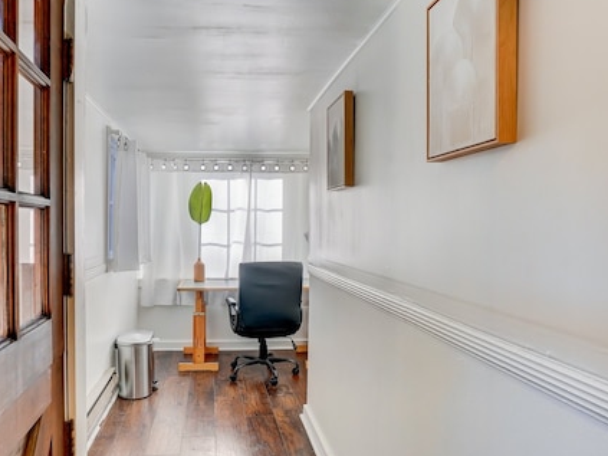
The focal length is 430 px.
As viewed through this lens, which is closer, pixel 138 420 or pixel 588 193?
pixel 588 193

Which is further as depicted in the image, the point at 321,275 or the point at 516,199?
the point at 321,275

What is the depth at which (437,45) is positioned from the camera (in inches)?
47.7

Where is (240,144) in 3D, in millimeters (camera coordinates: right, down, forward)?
(-618, -792, 4047)

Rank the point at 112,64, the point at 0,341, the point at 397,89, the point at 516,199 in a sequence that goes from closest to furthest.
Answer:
the point at 0,341 < the point at 516,199 < the point at 397,89 < the point at 112,64

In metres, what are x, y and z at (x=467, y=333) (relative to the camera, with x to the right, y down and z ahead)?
(0.38, 0.25, 1.07)

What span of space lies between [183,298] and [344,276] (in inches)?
108

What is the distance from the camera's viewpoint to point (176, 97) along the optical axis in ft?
8.17

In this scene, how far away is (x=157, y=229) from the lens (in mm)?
4346

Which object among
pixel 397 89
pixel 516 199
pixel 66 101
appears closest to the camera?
pixel 516 199

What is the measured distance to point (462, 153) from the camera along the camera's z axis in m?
1.10

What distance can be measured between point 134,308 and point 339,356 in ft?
8.87

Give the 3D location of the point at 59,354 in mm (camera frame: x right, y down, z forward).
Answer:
(-678, 351, 1094)

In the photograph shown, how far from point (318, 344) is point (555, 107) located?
2.10 meters

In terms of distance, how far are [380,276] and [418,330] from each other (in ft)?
1.14

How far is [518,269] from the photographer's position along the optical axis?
0.95 m

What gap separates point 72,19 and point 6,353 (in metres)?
0.92

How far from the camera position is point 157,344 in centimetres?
437

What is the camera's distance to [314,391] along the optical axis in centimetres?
276

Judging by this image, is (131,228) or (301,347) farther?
(301,347)

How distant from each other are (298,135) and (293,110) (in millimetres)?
875

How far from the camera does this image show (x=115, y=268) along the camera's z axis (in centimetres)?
321

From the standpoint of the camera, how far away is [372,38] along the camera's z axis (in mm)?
1743
